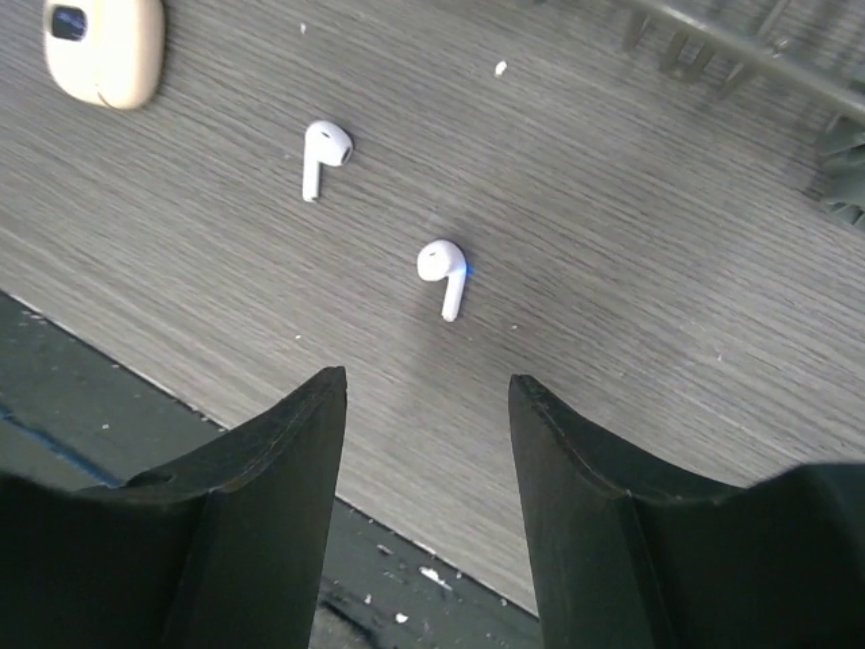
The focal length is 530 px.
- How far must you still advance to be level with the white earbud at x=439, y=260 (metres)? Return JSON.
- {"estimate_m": 0.064}
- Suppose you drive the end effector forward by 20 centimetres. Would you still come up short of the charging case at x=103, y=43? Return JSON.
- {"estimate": false}
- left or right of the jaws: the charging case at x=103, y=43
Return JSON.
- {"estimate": "left"}
